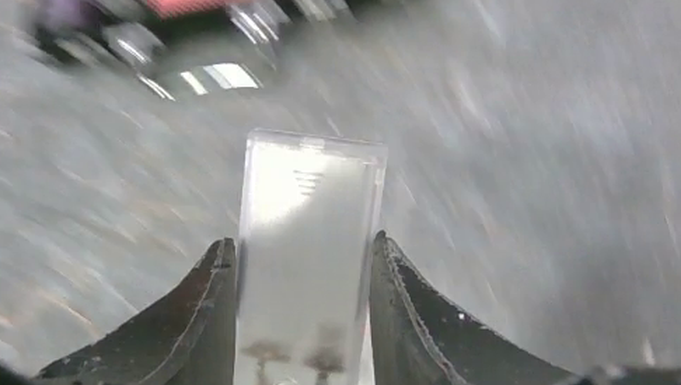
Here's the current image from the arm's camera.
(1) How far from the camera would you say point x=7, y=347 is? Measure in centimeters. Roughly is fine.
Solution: 41 centimeters
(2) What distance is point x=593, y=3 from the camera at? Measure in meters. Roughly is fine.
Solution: 0.34 meters
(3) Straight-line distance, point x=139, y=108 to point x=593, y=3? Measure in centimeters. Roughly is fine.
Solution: 30 centimeters
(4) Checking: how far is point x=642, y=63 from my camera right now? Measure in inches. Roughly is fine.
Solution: 13 inches
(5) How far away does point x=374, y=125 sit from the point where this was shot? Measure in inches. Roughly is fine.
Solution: 14 inches
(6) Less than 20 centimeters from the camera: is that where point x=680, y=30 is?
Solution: No
